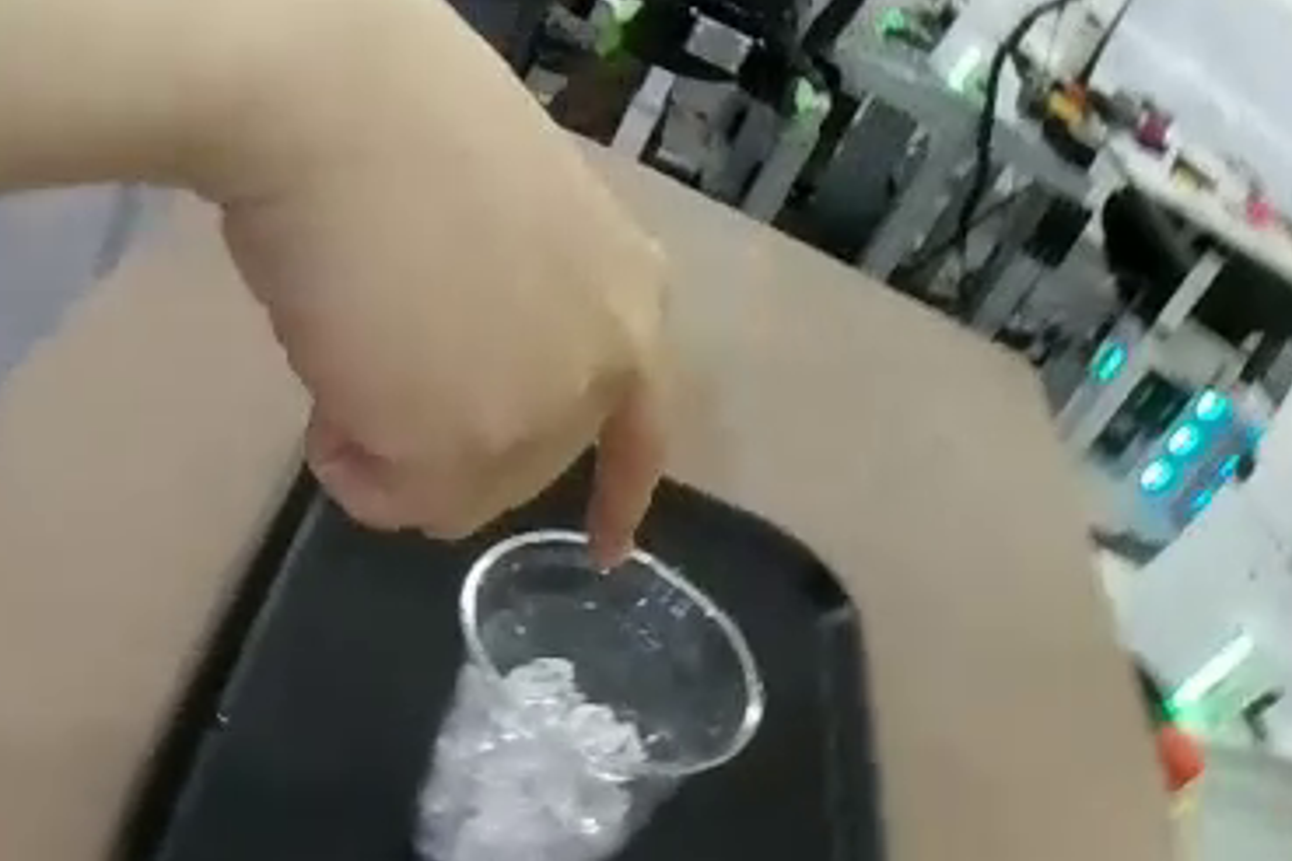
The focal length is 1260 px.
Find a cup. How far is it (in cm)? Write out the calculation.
Location: (607, 687)
Edge pixels: (418, 823), (691, 583)
Span in pixels = √((691 − 418)² + (823 − 583)²) = 363 px
True span ≈ 11.7 cm
Distance = focal length × true span / span in pixels = 1260 × 11.7 / 363 = 40.6 cm
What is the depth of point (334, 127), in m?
0.207
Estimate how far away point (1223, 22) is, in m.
2.342
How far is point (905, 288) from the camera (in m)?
2.712
